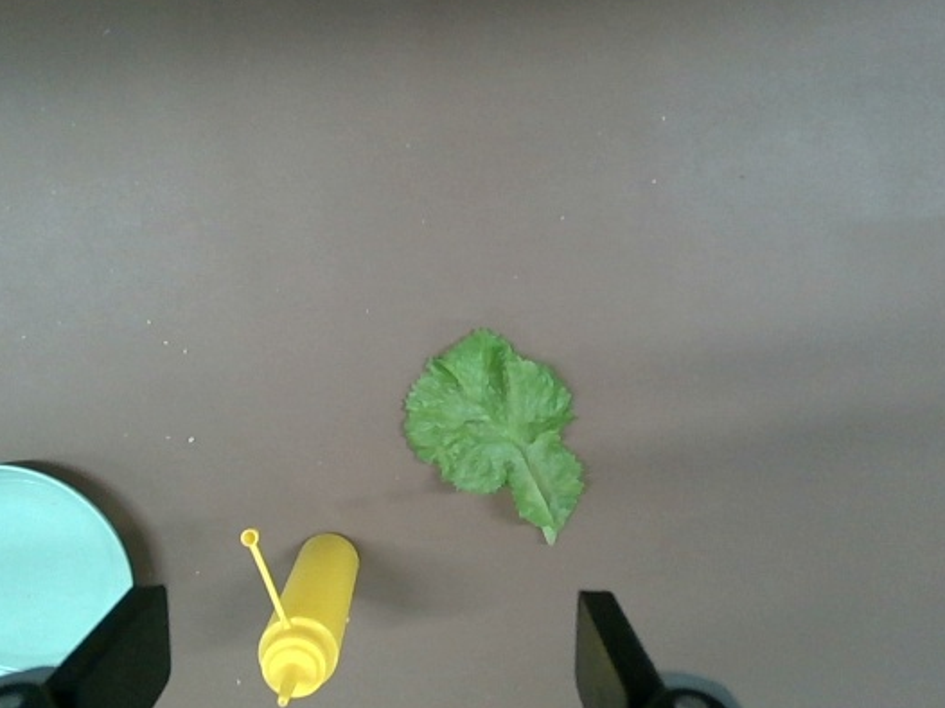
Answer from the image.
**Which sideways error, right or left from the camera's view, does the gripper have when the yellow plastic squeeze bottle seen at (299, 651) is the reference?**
Right.

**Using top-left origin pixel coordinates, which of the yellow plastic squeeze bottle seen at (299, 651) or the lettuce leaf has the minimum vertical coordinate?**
The lettuce leaf.

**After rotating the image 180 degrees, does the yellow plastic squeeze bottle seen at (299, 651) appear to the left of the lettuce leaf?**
No.

